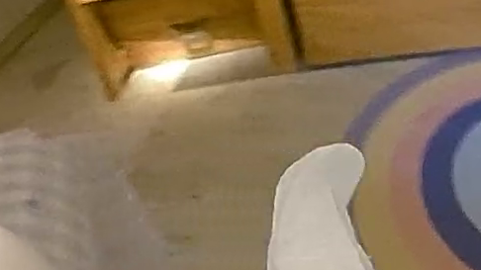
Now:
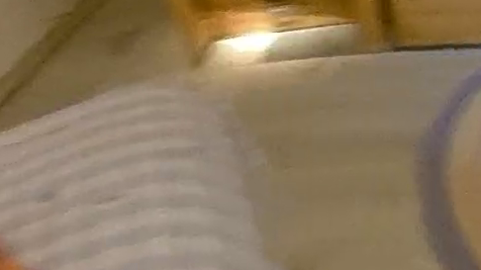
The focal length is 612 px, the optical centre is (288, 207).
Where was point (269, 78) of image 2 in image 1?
[182, 107]
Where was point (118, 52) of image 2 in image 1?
[39, 89]
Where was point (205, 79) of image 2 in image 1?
[122, 111]
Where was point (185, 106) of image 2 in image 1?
[34, 155]
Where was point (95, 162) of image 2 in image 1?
out of view
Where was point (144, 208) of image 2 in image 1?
out of view
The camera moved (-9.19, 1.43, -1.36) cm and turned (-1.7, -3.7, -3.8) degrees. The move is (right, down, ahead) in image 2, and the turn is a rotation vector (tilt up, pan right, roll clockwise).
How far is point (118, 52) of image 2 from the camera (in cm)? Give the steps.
Same point in image 1: (39, 89)
Lens distortion: too large to triangulate
Depth ≈ 169.4 cm
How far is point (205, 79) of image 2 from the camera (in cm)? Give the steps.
Same point in image 1: (122, 111)
Lens distortion: too large to triangulate
Depth ≈ 143.9 cm
